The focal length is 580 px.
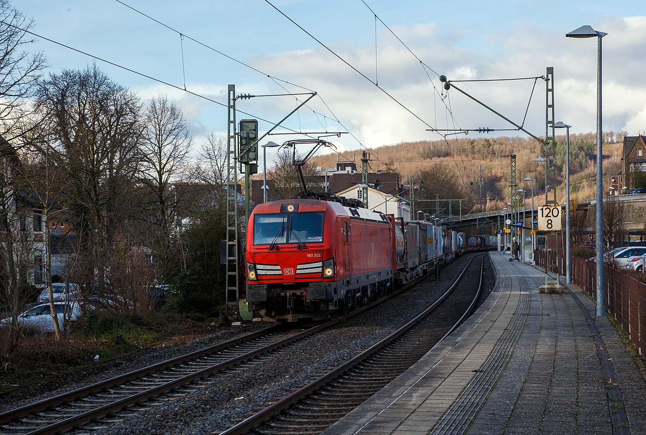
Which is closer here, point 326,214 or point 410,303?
point 326,214

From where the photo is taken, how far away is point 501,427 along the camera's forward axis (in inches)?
234

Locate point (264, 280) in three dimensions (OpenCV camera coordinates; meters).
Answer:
(-1.50, 1.62, 15.01)

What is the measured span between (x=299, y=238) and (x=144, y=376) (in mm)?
6163

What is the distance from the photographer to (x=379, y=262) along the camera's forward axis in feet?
70.5

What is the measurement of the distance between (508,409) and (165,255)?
50.9 ft

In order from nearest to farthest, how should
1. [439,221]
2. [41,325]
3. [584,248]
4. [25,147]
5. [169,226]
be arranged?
[41,325], [25,147], [169,226], [584,248], [439,221]

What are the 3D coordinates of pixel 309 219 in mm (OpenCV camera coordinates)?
(-342, 54, 15211)

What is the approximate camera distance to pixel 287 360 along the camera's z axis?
11.0m

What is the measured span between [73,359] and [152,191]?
74.3ft

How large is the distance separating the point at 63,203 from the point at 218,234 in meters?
6.43

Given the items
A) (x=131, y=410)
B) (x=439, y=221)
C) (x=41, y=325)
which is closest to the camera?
(x=131, y=410)

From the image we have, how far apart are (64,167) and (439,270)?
110ft

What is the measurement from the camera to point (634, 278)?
1075 centimetres

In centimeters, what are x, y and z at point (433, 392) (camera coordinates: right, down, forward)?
(141, 225, 750)

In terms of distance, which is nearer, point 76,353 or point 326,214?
point 76,353

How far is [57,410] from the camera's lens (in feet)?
25.8

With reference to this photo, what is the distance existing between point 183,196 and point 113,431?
28.3 meters

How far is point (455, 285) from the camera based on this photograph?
30.9 m

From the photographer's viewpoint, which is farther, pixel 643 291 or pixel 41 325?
pixel 41 325

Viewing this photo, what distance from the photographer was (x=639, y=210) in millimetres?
63188

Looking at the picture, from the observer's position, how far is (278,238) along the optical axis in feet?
49.7

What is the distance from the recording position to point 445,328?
51.1ft
